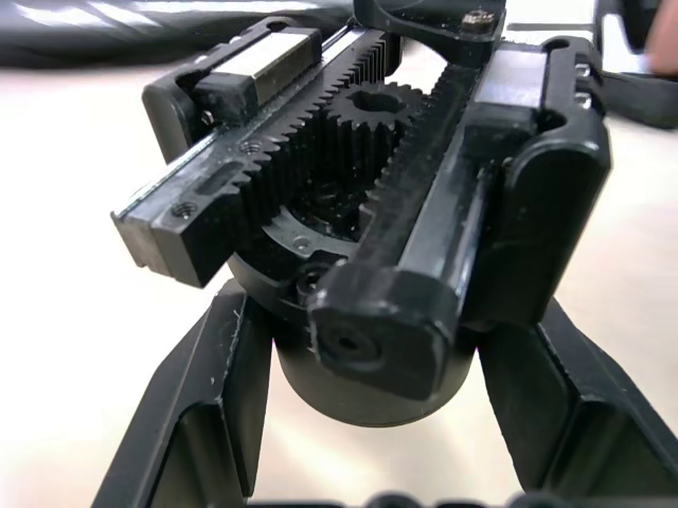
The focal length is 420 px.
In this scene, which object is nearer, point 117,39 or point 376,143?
point 376,143

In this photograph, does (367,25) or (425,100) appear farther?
(367,25)

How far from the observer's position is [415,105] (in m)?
0.072

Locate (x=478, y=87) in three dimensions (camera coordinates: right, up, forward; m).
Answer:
(0.020, 0.024, 0.060)

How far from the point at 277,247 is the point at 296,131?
0.018 meters

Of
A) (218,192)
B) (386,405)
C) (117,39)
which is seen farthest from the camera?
(117,39)

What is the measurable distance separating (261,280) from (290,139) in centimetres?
2.2

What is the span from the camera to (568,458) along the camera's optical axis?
6.1 centimetres

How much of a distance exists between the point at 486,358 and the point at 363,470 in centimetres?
5.5

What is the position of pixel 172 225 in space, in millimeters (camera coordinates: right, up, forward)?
(-20, 3, 51)

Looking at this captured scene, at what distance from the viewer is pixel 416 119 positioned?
0.064 meters

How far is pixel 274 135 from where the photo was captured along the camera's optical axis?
0.063 meters

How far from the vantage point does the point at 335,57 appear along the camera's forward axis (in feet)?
0.267

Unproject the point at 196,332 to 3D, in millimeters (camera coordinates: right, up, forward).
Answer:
(-24, -13, 68)

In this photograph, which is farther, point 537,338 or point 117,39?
point 117,39

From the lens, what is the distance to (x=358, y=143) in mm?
70

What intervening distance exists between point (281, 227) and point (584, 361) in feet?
0.166

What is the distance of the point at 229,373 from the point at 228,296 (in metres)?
0.016

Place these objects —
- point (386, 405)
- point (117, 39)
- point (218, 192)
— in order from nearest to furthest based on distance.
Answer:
point (218, 192)
point (386, 405)
point (117, 39)

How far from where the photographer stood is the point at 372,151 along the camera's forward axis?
70 millimetres

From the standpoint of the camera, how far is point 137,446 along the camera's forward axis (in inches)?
2.12

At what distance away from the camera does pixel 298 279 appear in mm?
61

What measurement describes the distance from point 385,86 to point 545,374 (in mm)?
56
